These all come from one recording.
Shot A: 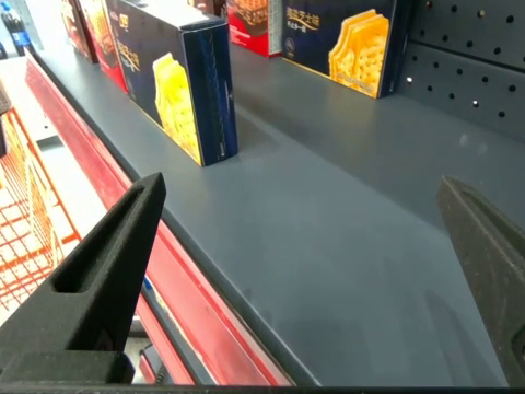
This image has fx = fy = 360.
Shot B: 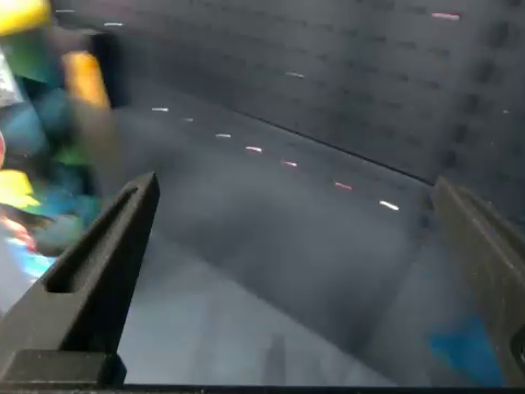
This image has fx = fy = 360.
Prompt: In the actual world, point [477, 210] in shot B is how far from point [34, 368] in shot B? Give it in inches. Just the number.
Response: 4.3

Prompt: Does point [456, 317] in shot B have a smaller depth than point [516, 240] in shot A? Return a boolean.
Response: False

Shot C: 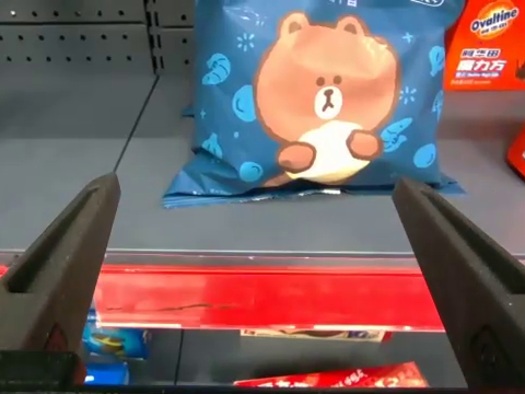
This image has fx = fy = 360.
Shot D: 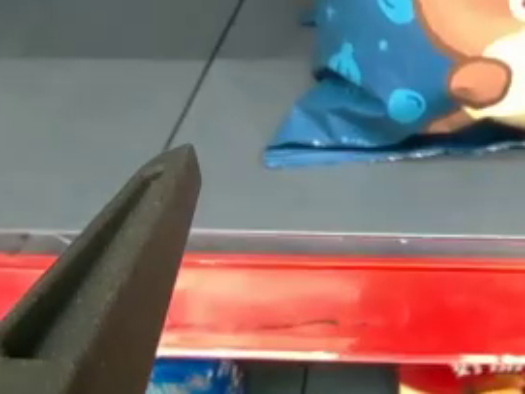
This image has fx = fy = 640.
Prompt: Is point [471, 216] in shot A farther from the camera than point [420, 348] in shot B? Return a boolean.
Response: False

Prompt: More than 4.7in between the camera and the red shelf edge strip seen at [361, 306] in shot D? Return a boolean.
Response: True

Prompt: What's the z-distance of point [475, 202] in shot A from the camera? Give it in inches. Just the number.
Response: 4.0

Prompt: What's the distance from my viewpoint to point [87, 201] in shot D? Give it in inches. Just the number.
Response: 10.0

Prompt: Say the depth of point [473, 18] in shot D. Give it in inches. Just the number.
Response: 8.1

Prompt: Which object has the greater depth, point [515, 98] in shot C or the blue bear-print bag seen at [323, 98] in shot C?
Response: point [515, 98] in shot C

